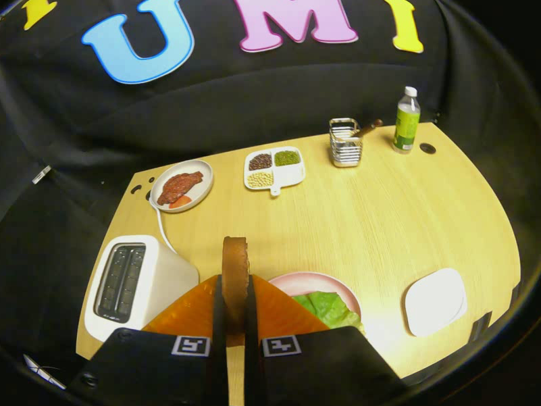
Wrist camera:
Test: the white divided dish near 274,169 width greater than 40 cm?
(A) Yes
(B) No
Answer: B
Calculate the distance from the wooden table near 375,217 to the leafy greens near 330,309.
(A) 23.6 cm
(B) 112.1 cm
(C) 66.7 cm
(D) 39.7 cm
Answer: A
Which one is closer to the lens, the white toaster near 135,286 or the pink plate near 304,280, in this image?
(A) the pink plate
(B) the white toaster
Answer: B
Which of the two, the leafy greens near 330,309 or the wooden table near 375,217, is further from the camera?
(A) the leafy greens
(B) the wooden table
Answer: B
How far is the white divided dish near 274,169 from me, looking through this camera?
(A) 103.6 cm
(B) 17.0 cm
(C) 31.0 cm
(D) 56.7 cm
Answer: D
